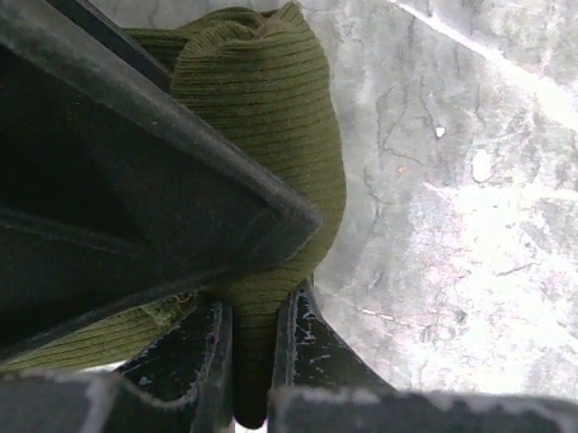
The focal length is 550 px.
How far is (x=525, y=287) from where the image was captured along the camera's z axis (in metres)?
0.161

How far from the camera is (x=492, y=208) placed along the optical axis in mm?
156

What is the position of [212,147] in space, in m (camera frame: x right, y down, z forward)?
(-0.012, -0.011, 0.088)

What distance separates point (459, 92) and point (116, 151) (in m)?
0.102

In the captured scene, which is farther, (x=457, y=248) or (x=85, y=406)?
(x=457, y=248)

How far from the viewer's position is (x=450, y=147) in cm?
15.2

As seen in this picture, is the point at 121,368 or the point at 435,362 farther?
the point at 435,362

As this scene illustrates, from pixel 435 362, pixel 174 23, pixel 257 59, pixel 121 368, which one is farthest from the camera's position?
pixel 435 362

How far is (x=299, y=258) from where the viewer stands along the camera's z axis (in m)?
0.121

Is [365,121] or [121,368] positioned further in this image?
[365,121]

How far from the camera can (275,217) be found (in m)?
0.108

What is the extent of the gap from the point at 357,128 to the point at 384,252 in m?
0.037

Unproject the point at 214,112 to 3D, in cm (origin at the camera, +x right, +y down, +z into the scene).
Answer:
(-1.4, -2.0, 10.6)

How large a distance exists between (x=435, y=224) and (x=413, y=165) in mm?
18

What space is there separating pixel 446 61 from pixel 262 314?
0.283ft

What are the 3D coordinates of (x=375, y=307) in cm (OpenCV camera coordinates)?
(2.6, 2.7, 16.4)

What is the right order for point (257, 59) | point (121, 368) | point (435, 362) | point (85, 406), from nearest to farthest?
point (85, 406), point (121, 368), point (257, 59), point (435, 362)

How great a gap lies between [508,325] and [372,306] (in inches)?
1.63

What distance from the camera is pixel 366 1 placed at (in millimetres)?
144

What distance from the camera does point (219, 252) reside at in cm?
10.5

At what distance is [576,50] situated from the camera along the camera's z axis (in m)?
0.145

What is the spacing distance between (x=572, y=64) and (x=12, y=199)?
0.458 ft

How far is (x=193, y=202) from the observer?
0.094m
